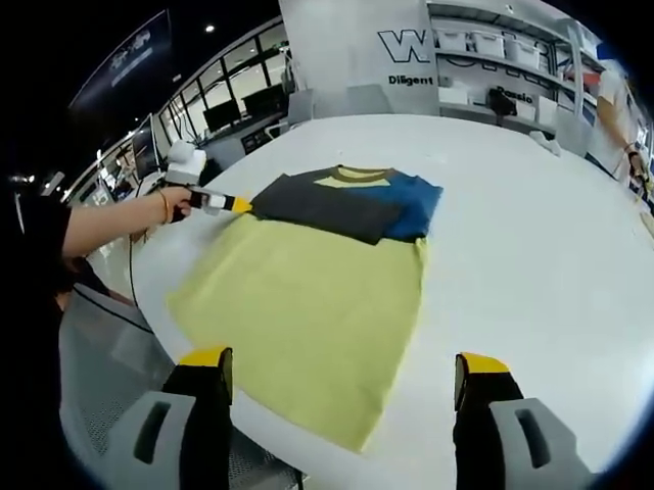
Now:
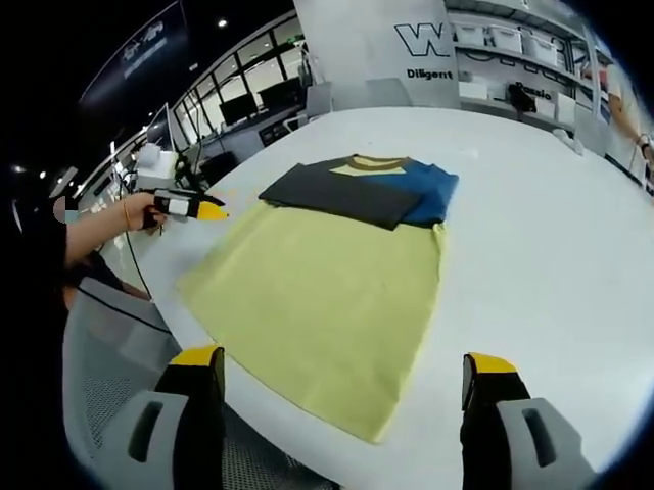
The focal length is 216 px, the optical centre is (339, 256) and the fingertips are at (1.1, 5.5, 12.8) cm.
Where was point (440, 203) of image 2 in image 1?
[424, 216]
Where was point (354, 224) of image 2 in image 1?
[337, 238]
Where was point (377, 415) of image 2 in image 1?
[362, 426]
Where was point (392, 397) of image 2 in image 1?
[376, 409]
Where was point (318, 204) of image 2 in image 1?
[302, 217]
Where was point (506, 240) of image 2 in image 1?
[485, 248]
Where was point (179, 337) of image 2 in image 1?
[166, 344]
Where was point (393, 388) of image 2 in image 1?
[377, 400]
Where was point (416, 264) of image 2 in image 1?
[396, 277]
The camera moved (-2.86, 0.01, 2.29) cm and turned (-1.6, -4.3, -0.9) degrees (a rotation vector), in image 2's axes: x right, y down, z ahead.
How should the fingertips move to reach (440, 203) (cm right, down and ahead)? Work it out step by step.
In image 1: (424, 216)
Lens distortion: too large to triangulate
Depth by eye: about 27.6 cm
Right of the camera: about 14.4 cm
Down from the camera: about -7.5 cm
From the fingertips = (right, down, depth) - fingertips = (14.4, -7.5, 27.6) - (1.1, 5.5, 12.8) = (13.3, -13.0, 14.8) cm
Between the fingers? no
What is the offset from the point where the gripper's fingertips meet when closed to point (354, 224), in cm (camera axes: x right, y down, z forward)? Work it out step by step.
In image 1: (337, 238)
Lens distortion: small
Corrected for the turn = (337, 238) rotated by (1.6, 4.3, 0.9) degrees = (354, 232)
Shift in y = 232 - 224 = 8 px, too small to triangulate
Depth by eye: about 29.5 cm
Right of the camera = (x - centre x) * depth / focal length = (354 - 339) * 29.5 / 216 = 2.0 cm
Down from the camera = (y - centre y) * depth / focal length = (224 - 256) * 29.5 / 216 = -4.4 cm
From the fingertips = (right, down, depth) - fingertips = (2.0, -4.4, 29.5) - (1.1, 5.5, 12.8) = (0.9, -9.9, 16.7) cm
Between the fingers? no
